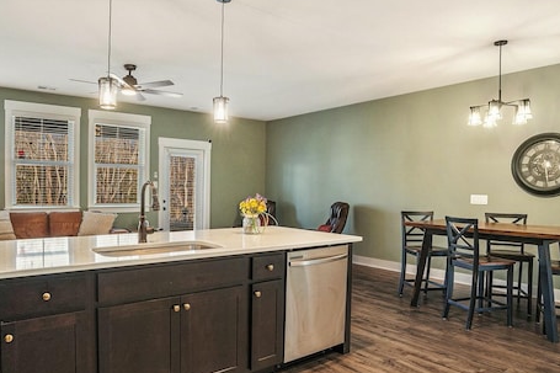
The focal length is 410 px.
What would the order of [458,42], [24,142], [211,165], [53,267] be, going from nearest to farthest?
[53,267]
[458,42]
[24,142]
[211,165]

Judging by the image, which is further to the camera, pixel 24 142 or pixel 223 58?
pixel 24 142

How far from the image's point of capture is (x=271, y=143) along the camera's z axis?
29.5 feet

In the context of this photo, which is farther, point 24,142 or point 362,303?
point 24,142

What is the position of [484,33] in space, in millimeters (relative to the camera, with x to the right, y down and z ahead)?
(1961, -1475, 4060)

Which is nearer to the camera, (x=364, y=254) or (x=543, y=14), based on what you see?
(x=543, y=14)

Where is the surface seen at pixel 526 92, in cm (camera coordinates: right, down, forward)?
(304, -116, 527)

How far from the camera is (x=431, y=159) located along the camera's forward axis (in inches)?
245

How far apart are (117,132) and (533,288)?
666 centimetres

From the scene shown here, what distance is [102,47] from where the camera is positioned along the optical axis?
428 cm

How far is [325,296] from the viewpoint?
3.08 metres

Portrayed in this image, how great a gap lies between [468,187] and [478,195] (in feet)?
0.55

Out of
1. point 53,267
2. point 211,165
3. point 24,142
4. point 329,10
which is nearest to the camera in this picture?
point 53,267

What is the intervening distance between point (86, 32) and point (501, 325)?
16.3ft

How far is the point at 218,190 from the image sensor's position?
8.36 metres

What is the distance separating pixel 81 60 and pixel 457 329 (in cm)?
501

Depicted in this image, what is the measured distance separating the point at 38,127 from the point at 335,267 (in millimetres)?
5536

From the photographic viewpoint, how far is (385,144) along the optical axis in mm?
6773

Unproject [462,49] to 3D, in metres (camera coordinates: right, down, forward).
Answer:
(1.95, -1.47, 4.51)

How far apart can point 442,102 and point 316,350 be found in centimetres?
440

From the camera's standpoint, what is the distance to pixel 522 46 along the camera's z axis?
440 centimetres

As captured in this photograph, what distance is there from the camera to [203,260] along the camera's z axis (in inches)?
95.2

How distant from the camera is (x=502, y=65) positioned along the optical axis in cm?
508
